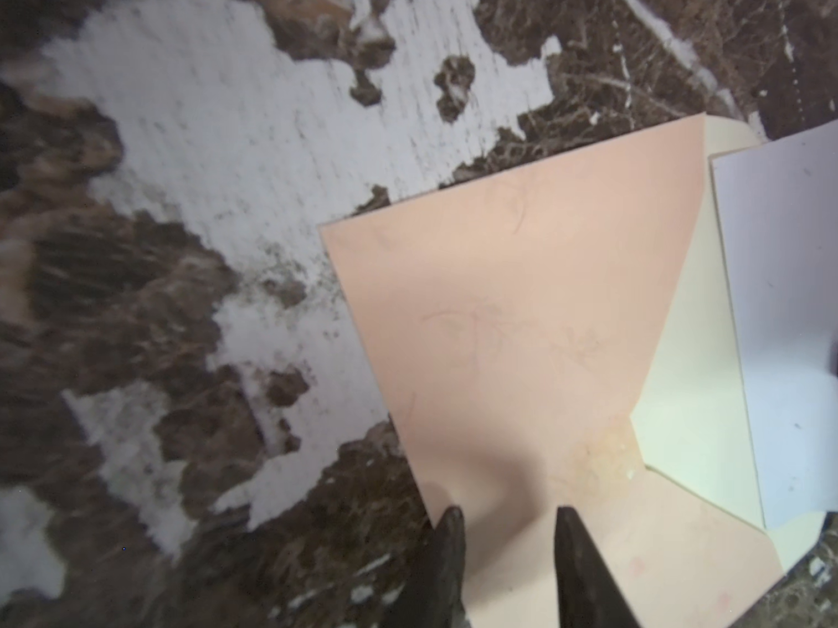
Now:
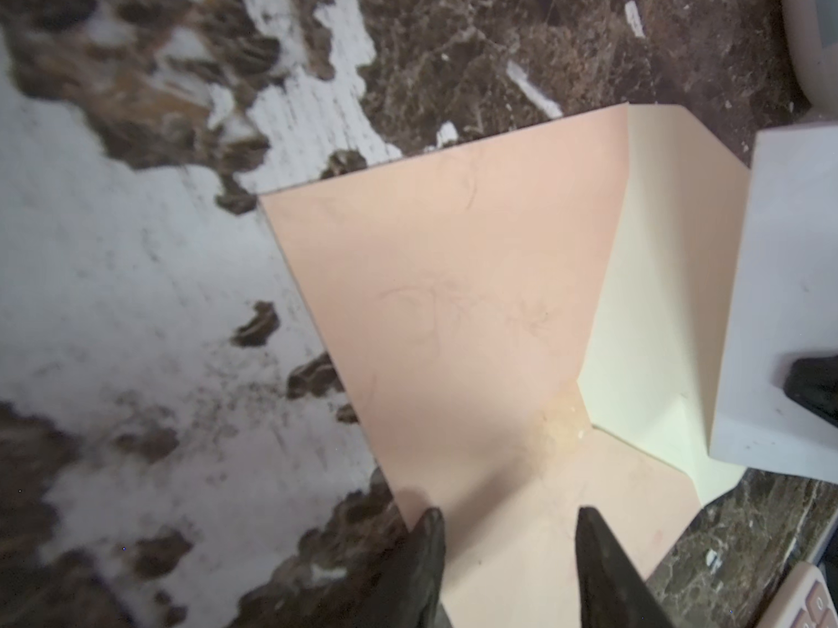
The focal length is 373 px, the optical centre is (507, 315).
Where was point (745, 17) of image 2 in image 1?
out of view
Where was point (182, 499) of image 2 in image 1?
[305, 346]
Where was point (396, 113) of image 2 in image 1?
[505, 24]
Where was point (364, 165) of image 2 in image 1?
[473, 72]
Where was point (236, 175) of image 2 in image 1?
[368, 73]
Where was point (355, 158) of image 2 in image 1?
[466, 65]
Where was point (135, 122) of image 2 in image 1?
[297, 21]
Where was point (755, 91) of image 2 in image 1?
out of view
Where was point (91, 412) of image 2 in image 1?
[249, 256]
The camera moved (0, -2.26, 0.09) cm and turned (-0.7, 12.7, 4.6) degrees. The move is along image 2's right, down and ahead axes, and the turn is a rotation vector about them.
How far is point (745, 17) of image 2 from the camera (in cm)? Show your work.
Match in image 1: out of view, so can't triangulate
Estimated depth ≈ 16.2 cm
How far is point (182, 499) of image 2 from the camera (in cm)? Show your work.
Match in image 1: (305, 346)
Lens distortion: small, but non-square pixels can throw off triangulation
Estimated depth ≈ 7.0 cm
